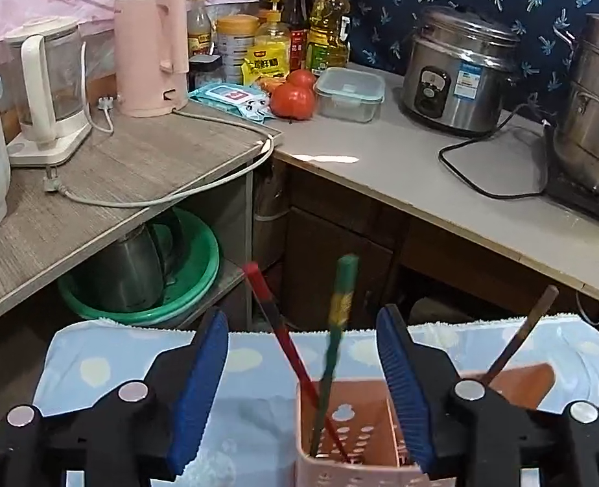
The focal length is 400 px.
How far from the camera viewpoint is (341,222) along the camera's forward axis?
860 millimetres

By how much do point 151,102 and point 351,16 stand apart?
75.2cm

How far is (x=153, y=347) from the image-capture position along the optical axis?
393 millimetres

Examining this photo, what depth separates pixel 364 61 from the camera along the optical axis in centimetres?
117.1

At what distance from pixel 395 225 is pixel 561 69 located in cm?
64.4

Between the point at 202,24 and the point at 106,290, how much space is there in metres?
0.648

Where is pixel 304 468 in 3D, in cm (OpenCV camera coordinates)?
(0.3, 13.4, 21.0)

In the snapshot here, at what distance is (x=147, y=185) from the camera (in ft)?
1.746

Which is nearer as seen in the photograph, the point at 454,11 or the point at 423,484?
the point at 423,484

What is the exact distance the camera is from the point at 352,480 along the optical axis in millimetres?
212

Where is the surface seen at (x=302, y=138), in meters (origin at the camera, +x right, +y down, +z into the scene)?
(0.006, -0.198, 0.735)

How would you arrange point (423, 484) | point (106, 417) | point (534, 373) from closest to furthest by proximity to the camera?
point (106, 417)
point (423, 484)
point (534, 373)

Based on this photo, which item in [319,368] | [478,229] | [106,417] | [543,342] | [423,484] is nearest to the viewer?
[106,417]

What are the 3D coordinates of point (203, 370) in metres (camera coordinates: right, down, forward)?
(-0.024, 0.033, 0.096)

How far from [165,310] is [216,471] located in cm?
38.6

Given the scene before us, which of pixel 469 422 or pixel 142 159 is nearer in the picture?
pixel 469 422

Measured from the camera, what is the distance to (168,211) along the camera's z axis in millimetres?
711

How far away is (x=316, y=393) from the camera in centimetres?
24.4

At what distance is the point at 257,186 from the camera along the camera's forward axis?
0.891 m

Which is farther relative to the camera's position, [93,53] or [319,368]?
[93,53]

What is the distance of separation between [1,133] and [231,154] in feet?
1.164

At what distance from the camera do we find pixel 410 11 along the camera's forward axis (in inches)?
38.01

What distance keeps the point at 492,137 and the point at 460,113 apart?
5.37 inches
